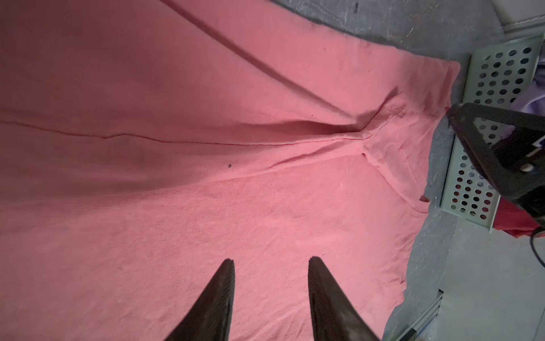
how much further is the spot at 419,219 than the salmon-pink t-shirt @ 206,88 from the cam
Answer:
~0.233 m
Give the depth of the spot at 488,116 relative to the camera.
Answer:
~0.163 m
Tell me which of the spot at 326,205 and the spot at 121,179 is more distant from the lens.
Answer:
The spot at 326,205
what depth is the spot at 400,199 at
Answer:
~0.306 m
